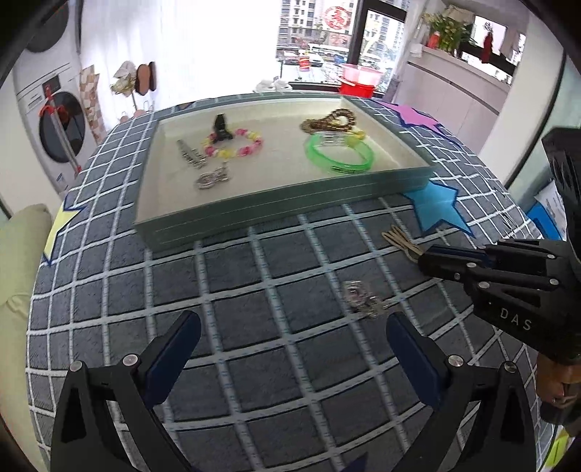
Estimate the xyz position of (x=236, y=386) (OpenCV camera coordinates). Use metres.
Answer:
(-0.032, 0.078, 0.107)

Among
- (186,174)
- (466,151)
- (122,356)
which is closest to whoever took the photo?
(122,356)

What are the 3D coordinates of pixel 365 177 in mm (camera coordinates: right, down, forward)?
(60, -58, 172)

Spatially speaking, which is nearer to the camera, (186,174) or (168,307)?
(168,307)

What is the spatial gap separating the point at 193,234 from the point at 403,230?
0.580 ft

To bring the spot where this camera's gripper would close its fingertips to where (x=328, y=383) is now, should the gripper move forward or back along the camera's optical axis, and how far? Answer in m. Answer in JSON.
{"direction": "back", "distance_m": 0.019}

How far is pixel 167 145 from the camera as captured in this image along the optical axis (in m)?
0.23

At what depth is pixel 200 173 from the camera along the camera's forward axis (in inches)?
7.94

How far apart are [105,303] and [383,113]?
20.19 inches

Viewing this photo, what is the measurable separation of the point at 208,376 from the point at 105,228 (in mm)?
170

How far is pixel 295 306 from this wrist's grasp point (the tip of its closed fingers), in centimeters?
0.9

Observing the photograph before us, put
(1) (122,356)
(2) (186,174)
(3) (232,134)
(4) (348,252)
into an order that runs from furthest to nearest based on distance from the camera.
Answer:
(3) (232,134)
(2) (186,174)
(4) (348,252)
(1) (122,356)

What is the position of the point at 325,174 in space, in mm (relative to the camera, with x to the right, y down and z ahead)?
(33, -74, 213)

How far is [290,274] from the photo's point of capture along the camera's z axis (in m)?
0.15

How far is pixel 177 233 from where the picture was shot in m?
0.14

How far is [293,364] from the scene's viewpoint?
11.8 centimetres

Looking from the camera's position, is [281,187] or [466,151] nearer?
[281,187]

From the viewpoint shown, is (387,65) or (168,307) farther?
(387,65)

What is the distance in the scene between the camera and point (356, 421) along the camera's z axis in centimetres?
9.8

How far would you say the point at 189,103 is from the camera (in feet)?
1.09

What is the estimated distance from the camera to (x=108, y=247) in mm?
149

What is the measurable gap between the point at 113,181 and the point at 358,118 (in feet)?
1.15

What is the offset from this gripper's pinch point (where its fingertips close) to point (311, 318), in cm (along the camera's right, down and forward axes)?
(1.1, 0.9, 0.4)

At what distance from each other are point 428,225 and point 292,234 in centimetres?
13.7

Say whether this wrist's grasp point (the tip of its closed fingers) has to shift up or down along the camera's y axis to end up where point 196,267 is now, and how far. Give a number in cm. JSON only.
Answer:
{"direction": "up", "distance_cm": 2.2}

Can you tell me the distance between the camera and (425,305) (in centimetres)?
14.4

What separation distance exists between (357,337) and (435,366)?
71 mm
